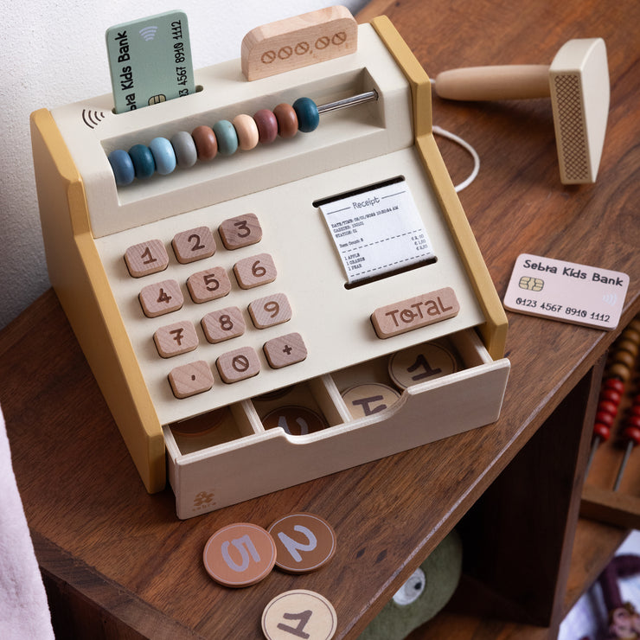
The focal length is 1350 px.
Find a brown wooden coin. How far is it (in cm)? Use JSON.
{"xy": [303, 542], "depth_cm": 83.6}
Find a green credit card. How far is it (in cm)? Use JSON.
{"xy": [150, 60], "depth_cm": 84.6}
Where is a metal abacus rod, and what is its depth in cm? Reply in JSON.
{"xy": [222, 137], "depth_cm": 85.7}
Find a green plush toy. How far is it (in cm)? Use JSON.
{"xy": [420, 593], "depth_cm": 122.4}
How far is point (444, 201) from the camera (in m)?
0.884
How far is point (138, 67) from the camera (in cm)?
84.6
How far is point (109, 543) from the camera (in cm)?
83.6
